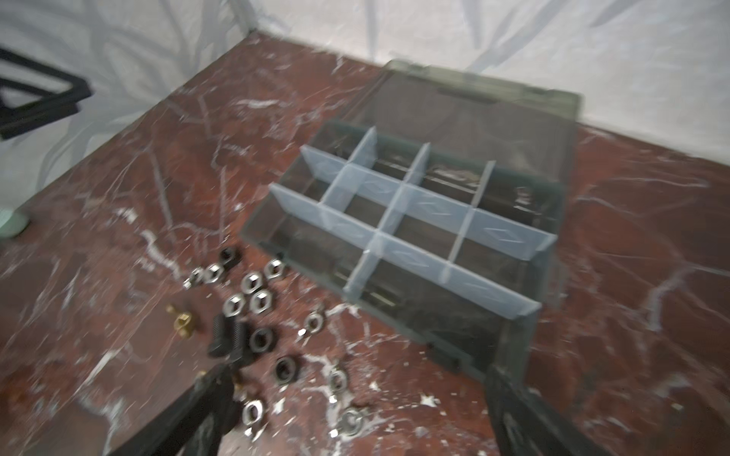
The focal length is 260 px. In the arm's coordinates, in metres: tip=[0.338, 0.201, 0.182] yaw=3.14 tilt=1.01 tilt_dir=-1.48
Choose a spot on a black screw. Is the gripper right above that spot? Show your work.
Black screw: pixel (221, 336)
Going straight down, the gripper lands at: (381, 385)
Error right in the image: about -0.165 m
Error up in the image: about 0.044 m
Image right, in the arm's axes = (cos(yaw), sin(yaw)) = (cos(3.14), sin(3.14)) = (-1.000, 0.002)
Image up, in the arm's axes = (-sin(yaw), cos(yaw)) = (-0.002, -1.000)
Move = error right * image right + error up * image up = -0.165 * (-1.000, 0.002) + 0.044 * (-0.002, -1.000) = (0.165, -0.044) m
Goal = tip + move = (0.338, 0.201) + (0.165, -0.044) = (0.503, 0.157) m
Distance to move = sqrt(0.165^2 + (-0.044)^2) = 0.171 m
Lined up (within 0.02 m)? 0.171 >= 0.02, so no
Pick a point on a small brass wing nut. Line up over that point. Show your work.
Small brass wing nut: pixel (181, 321)
Going straight down, the gripper lands at: (381, 385)
Error right in the image: about -0.229 m
Error up in the image: about 0.064 m
Image right, in the arm's axes = (cos(yaw), sin(yaw)) = (cos(3.14), sin(3.14)) = (-1.000, 0.002)
Image up, in the arm's axes = (-sin(yaw), cos(yaw)) = (-0.002, -1.000)
Move = error right * image right + error up * image up = -0.229 * (-1.000, 0.002) + 0.064 * (-0.002, -1.000) = (0.229, -0.064) m
Goal = tip + move = (0.338, 0.201) + (0.229, -0.064) = (0.567, 0.137) m
Distance to move = sqrt(0.229^2 + (-0.064)^2) = 0.238 m
Lined up to begin with (within 0.02 m)? 0.238 >= 0.02, so no
